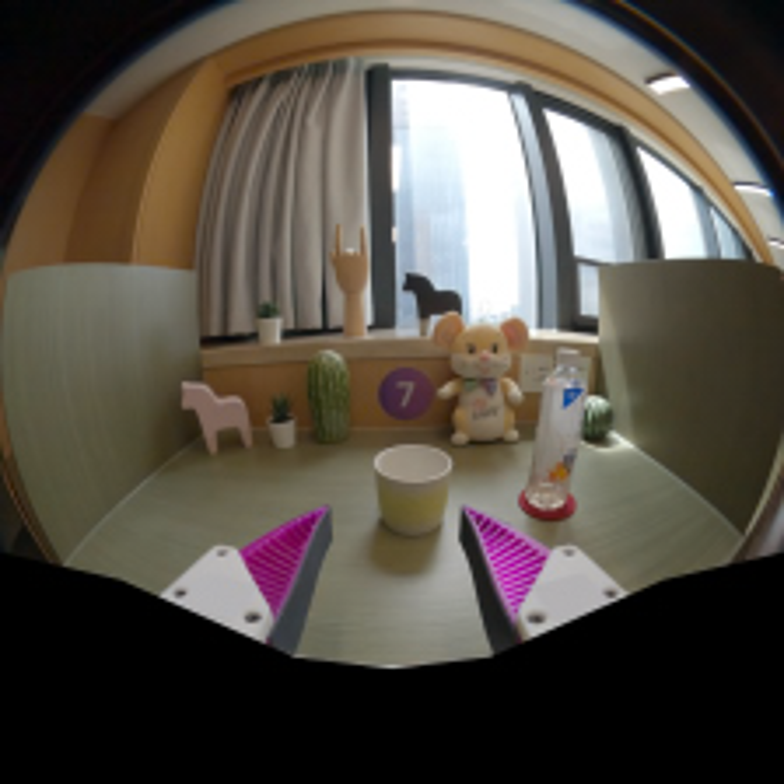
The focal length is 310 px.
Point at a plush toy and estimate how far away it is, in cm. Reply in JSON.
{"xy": [481, 358], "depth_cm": 54.4}
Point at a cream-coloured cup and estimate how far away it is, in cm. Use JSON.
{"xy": [411, 484], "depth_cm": 31.8}
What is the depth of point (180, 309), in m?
0.549
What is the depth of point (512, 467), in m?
0.494
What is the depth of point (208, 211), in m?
0.846
